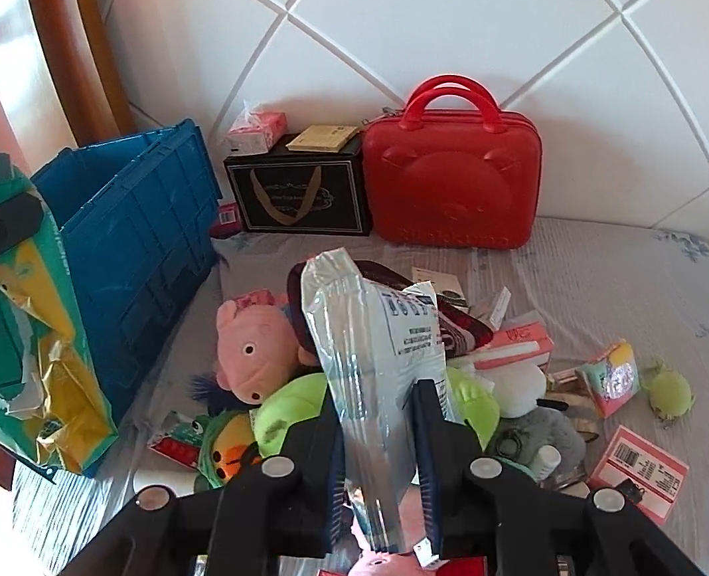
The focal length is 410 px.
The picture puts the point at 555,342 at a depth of 553 mm.
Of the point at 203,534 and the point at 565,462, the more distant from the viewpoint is the point at 565,462.
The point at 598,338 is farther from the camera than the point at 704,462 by 184 mm.
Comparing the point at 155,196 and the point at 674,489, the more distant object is the point at 155,196.
